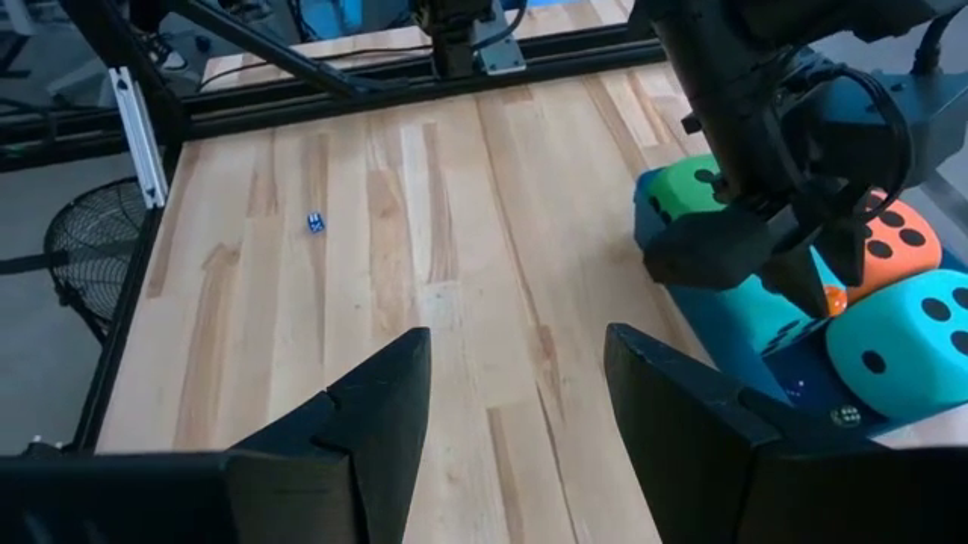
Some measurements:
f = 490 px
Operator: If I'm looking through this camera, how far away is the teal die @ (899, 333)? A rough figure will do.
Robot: 13 inches
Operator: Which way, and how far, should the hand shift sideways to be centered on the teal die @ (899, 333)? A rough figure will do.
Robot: 10 inches right
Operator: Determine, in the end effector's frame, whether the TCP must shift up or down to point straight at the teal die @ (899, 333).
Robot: down
